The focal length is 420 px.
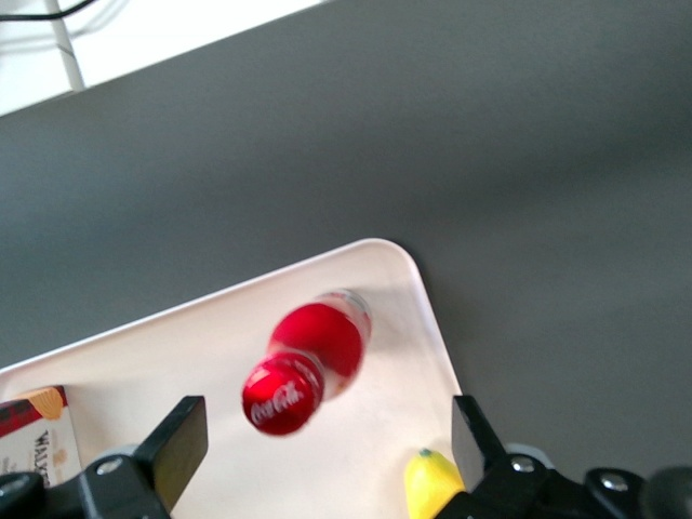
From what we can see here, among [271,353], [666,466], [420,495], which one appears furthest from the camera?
[666,466]

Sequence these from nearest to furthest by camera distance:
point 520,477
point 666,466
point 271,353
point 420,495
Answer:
1. point 520,477
2. point 271,353
3. point 420,495
4. point 666,466

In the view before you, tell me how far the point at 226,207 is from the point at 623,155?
0.306 meters

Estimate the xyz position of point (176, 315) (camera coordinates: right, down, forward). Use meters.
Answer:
(-0.138, 0.044, 0.330)

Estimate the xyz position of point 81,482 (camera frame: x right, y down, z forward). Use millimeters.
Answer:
(-60, 50, 92)

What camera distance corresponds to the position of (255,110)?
0.328 meters

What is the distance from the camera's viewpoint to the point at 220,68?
329mm

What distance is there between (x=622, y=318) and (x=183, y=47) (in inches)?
15.81

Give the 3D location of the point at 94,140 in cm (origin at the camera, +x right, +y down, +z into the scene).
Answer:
(-20.8, -9.8, 33.5)

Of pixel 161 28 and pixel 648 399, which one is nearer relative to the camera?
pixel 648 399

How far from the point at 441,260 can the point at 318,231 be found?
0.097m

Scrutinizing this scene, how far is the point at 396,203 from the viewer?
0.321m

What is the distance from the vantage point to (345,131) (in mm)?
323

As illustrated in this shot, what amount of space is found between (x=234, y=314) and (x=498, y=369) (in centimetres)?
20.9

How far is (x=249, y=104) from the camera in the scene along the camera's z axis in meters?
0.328

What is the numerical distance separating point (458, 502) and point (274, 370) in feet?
0.328

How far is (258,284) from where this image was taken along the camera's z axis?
0.326m

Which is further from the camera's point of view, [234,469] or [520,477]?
[234,469]

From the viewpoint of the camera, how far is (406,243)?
1.051 ft

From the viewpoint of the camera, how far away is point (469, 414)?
0.121m

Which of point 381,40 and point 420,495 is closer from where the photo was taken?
point 420,495

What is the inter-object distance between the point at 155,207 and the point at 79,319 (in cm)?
11.1

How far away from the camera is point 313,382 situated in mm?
166
